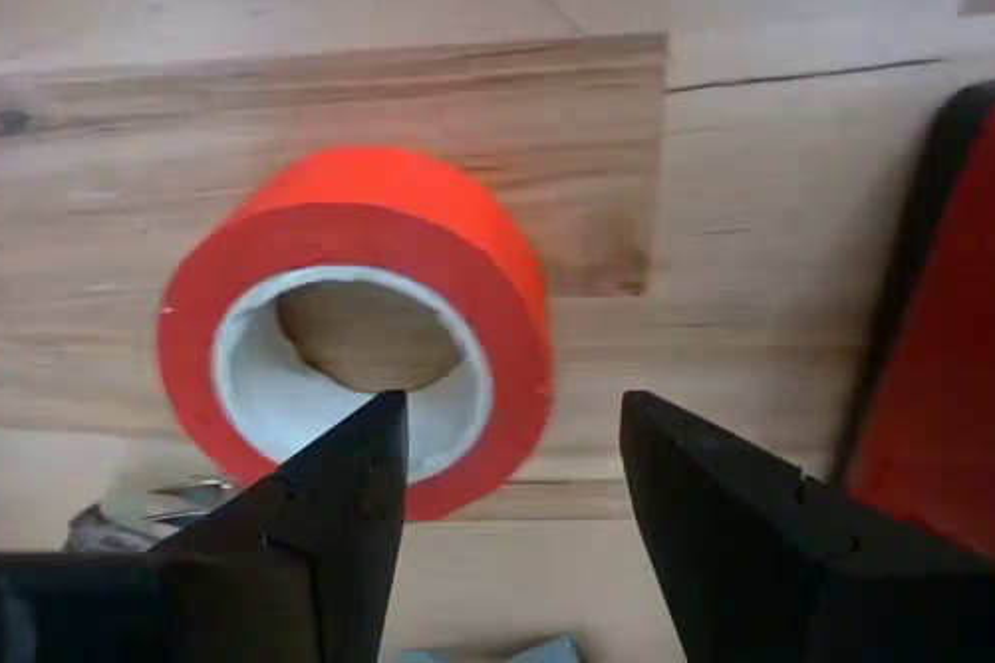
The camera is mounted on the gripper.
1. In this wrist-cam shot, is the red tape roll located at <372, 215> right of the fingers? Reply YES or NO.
NO.
